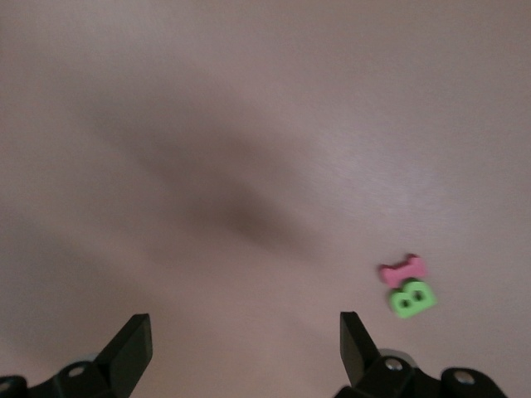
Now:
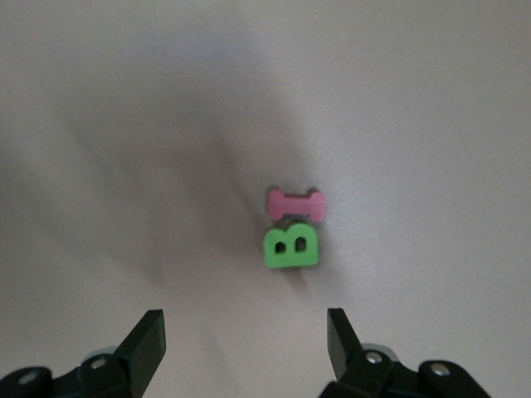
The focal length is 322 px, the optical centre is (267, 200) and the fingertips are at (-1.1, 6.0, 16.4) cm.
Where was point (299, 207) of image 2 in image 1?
[406, 272]
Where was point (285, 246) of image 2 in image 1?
[409, 300]
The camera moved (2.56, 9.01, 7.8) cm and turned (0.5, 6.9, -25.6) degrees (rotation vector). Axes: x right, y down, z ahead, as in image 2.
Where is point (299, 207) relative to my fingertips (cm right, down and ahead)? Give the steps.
Same point in image 1: (406, 272)
Lens distortion: small
Corrected for the turn = (406, 272) rotated by (-0.5, -6.9, 25.6) degrees = (321, 315)
Parallax in y = 315 - 207 = 108 px
Pixels from centre = 315 - 200 = 115 px
Depth = (focal length * move down - pixels from centre * move ahead) / parallax = (322 * 9.01 - 115 * 7.8) / 108 = (2901.22 - 897) / 108 = 2004.22 / 108 = 18.6 cm
Right of the camera = (x - centre x) * depth / focal length = (299 - 267) * 18.6 / 322 = 1.8 cm
Down from the camera = (y - centre y) * depth / focal length = (207 - 200) * 18.6 / 322 = 0.4 cm
From the fingertips = (right, down, depth) - fingertips = (1.8, 0.4, 18.6) - (-1.1, 6.0, 16.4) = (2.9, -5.6, 2.2) cm
Between the fingers? no
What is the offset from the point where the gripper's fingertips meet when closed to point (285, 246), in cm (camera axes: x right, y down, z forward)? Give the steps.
Same point in image 1: (409, 300)
Lens distortion: small
Corrected for the turn = (409, 300) rotated by (-0.5, -6.9, 25.6) degrees = (312, 341)
Parallax in y = 341 - 246 = 95 px
Pixels from centre = 341 - 200 = 141 px
Depth = (focal length * move down - pixels from centre * move ahead) / parallax = (322 * 9.01 - 141 * 7.8) / 95 = (2901.22 - 1099.8) / 95 = 1801.42 / 95 = 19.0 cm
Right of the camera = (x - centre x) * depth / focal length = (285 - 267) * 19.0 / 322 = 1.1 cm
Down from the camera = (y - centre y) * depth / focal length = (246 - 200) * 19.0 / 322 = 2.7 cm
From the fingertips = (right, down, depth) - fingertips = (1.1, 2.7, 19.0) - (-1.1, 6.0, 16.4) = (2.2, -3.3, 2.6) cm
Between the fingers? no
